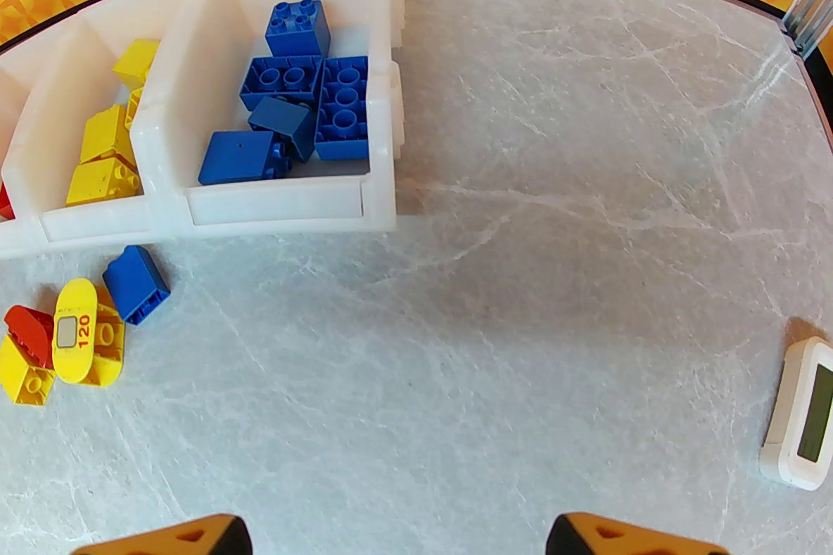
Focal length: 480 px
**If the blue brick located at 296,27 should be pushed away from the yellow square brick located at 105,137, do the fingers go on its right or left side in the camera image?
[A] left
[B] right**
[A]

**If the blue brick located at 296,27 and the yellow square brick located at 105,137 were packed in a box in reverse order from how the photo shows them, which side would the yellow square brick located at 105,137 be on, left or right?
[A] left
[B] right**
[B]

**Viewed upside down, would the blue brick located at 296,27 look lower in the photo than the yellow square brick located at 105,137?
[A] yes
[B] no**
[A]

